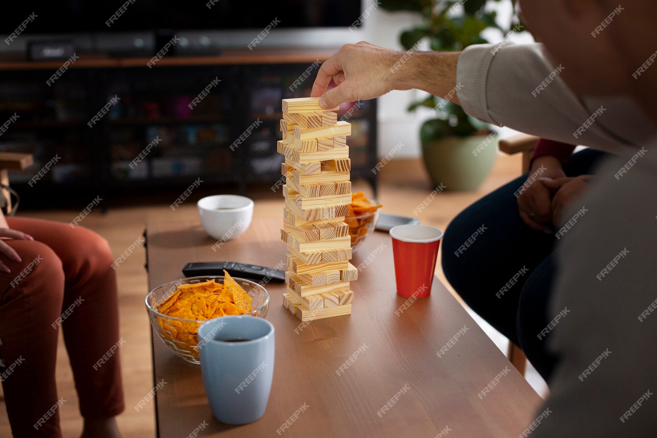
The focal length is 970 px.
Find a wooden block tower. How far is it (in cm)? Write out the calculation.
Position in the image: (316, 210)
Edge pixels: (310, 97), (322, 316)
Size in pixels = √((322 - 310)² + (316 - 97)²) = 219 px
Actual size ≈ 27.0 cm
Depth = focal length · actual size / size in pixels = 970 · 27.0 / 219 = 119.6 cm
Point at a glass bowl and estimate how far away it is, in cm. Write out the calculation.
Position in the image: (189, 328)
Edge pixels: (153, 328), (266, 291)
Size in pixels = √((266 - 153)² + (328 - 291)²) = 119 px
Actual size ≈ 13.4 cm
Depth = focal length · actual size / size in pixels = 970 · 13.4 / 119 = 109.2 cm
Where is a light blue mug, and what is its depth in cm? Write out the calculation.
Position in the image: (236, 366)
Edge pixels: (235, 315), (239, 423)
Size in pixels = √((239 - 235)² + (423 - 315)²) = 108 px
Actual size ≈ 11.0 cm
Depth = focal length · actual size / size in pixels = 970 · 11.0 / 108 = 98.8 cm
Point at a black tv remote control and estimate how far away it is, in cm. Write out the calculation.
Position in the image: (234, 271)
Edge pixels: (184, 267), (283, 275)
Size in pixels = √((283 - 184)² + (275 - 267)²) = 99 px
Actual size ≈ 13.7 cm
Depth = focal length · actual size / size in pixels = 970 · 13.7 / 99 = 134.2 cm
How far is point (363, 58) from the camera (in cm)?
126.5
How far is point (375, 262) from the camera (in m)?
1.420
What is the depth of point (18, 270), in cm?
135.5
